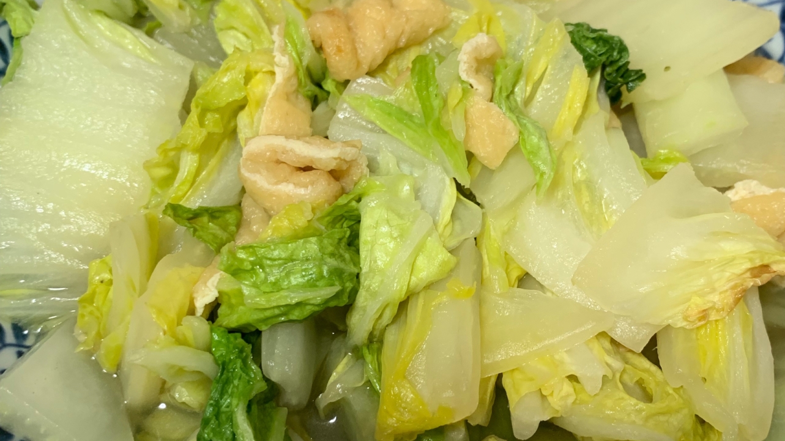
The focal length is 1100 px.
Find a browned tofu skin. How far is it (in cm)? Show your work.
Pixel: (375, 27)
Edge pixels: (319, 49), (443, 0)
Size in pixels = √((443 − 319)² + (49 − 0)²) = 133 px
Real size ≈ 2.5 cm
Distance = focal length × real size ÷ size in pixels = 1100 × 2.5 ÷ 133 = 20.7 cm
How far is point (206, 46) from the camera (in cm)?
22.9
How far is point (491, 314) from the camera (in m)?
0.196
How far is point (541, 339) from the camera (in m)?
0.192
